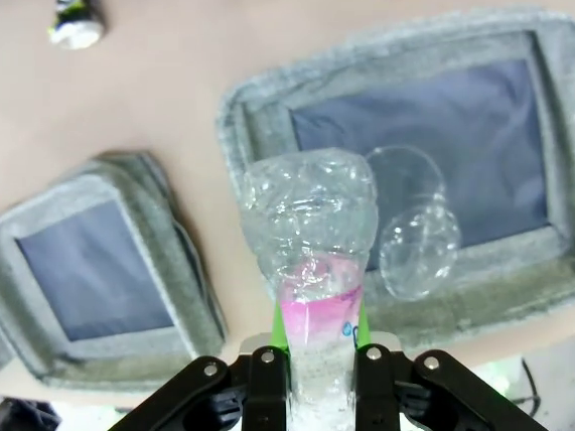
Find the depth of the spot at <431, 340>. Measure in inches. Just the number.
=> 10.3
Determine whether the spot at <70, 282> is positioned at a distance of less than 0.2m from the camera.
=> no
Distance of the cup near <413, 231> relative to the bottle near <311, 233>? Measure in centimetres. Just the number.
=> 22.1
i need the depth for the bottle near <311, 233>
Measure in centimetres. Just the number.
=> 11.8
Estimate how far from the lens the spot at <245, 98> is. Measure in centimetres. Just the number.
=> 23.6
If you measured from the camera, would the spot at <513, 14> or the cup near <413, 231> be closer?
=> spot at <513, 14>
